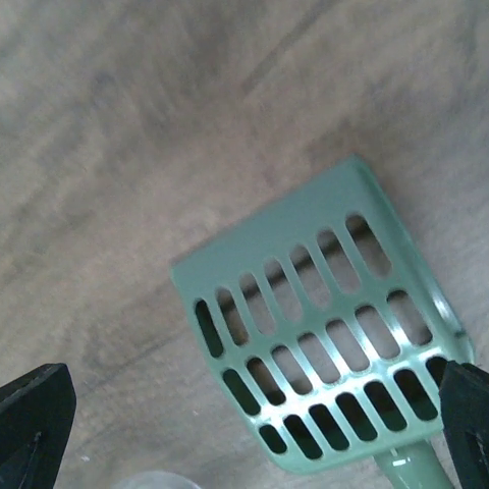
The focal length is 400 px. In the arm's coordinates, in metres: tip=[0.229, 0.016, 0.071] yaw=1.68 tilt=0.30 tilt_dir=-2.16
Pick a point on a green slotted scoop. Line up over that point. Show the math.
Green slotted scoop: pixel (325, 325)
Spot straight below the gripper: (284, 317)
Gap right in the image: about 0.014 m
Gap up in the image: about -0.002 m
Image right, in the arm's axes = (cos(yaw), sin(yaw)) = (cos(1.68), sin(1.68)) = (-0.109, 0.994)
Image up, in the arm's axes = (-sin(yaw), cos(yaw)) = (-0.994, -0.109)
Move = gap right * image right + gap up * image up = 0.014 * (-0.109, 0.994) + (-0.002) * (-0.994, -0.109) = (0.000, 0.014) m
New position = tip + move = (0.229, 0.016) + (0.000, 0.014) = (0.229, 0.030) m
Length of the move = sqrt(0.000^2 + 0.014^2) = 0.014 m
Lined up before moving (within 0.02 m)? 0.014 < 0.02, so yes
